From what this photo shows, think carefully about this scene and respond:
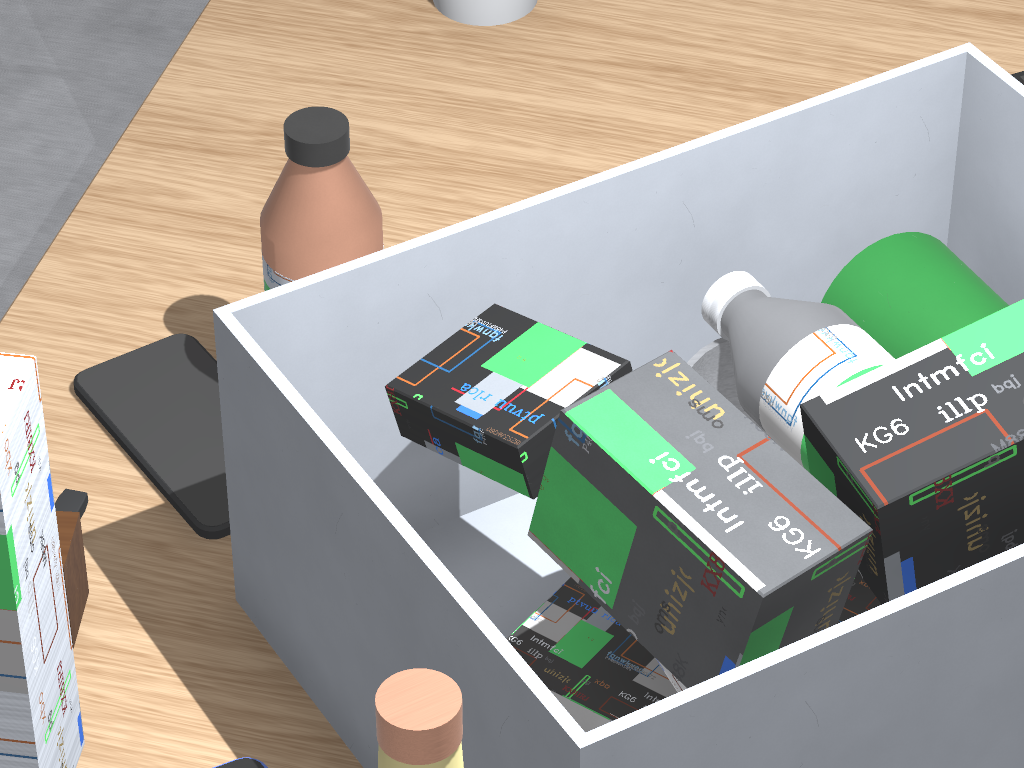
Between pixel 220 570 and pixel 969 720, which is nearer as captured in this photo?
pixel 969 720

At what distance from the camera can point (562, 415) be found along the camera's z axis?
1.275m

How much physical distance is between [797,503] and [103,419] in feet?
1.449

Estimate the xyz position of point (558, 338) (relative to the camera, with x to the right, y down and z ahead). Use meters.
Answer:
(0.020, -0.019, 1.377)

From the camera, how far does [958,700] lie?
1.288 meters

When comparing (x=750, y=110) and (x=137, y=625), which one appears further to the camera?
(x=750, y=110)

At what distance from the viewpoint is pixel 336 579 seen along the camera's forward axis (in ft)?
4.432

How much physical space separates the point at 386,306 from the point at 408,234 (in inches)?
11.10

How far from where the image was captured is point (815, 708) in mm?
1239

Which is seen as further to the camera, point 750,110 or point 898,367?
point 750,110

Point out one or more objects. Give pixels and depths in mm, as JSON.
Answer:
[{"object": "box", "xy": [499, 394], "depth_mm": 1355}]

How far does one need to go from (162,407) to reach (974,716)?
46.8 cm

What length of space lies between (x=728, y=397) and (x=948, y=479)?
0.248 metres

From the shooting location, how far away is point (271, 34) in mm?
1845

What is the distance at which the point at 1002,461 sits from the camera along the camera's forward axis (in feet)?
4.152

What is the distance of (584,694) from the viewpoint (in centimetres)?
138.7

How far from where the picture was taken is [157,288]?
166.3 centimetres

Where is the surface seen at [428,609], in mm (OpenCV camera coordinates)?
(-33, 88, 1266)
